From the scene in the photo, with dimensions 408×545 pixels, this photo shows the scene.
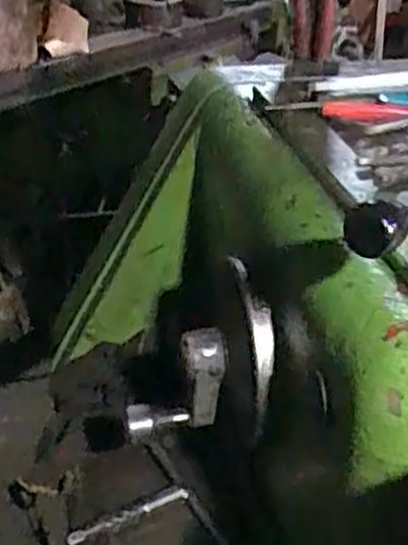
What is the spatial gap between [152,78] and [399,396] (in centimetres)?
181.1

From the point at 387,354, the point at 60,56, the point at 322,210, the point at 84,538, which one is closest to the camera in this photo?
the point at 387,354

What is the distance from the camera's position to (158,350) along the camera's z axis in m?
0.92

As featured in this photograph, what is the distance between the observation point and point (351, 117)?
710 millimetres

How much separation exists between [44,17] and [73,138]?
19.71 inches

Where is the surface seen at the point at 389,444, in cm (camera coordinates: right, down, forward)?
(10.9, 10.1, 43.7)

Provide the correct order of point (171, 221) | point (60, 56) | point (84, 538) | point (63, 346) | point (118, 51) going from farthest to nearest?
point (118, 51) > point (60, 56) > point (63, 346) > point (171, 221) > point (84, 538)

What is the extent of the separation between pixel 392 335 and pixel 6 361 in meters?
1.93

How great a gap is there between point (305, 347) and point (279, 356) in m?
0.03

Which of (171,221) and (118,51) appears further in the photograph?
(118,51)

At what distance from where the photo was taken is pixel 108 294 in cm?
97.1

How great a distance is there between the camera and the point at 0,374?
7.295 ft

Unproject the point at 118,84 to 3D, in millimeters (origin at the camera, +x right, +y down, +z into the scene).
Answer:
(-233, -515, 2152)

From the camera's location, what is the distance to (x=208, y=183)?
84.3 centimetres

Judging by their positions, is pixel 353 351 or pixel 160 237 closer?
pixel 353 351

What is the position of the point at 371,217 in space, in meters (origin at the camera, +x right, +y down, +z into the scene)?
(0.095, -0.031, 0.428)

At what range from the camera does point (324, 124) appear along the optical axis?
2.294 feet

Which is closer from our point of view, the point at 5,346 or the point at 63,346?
the point at 63,346

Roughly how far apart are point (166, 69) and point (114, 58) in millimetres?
153

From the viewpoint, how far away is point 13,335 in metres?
2.28

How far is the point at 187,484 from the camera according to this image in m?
0.81

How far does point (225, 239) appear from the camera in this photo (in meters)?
0.82

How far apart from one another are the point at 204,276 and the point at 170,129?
1290mm
